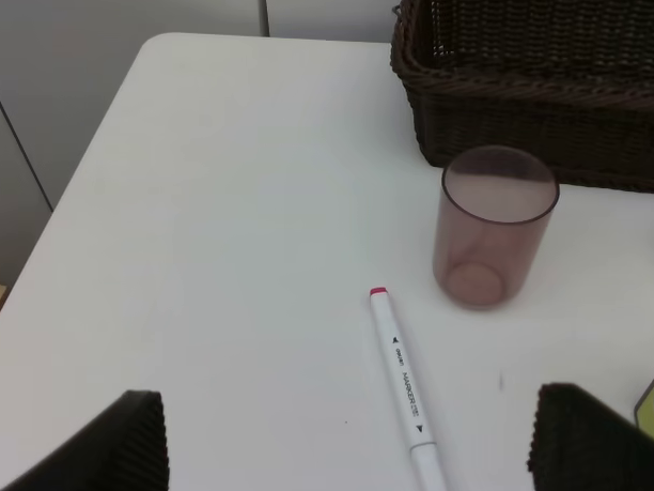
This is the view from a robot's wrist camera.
The segment joining the white red-tipped marker at (408,386) and the mauve cup at (496,228) has a length of 9.9 centimeters.
Of the point at (309,333) and the mauve cup at (496,228), the one with the larger depth is the point at (309,333).
Depth comparison of the point at (438,41) and the white red-tipped marker at (408,386): the farther is the point at (438,41).
Measured point to point, the point at (631,39) and the point at (561,20) are 6.1 centimeters apart.
Ranking the point at (181,269) and the point at (631,39) by depth, the farther comes out as the point at (631,39).
Of the point at (585,292) and the point at (561,20), the one farther from the camera is the point at (561,20).
The point at (338,154) appears at a camera distance of 50.3 centimeters.
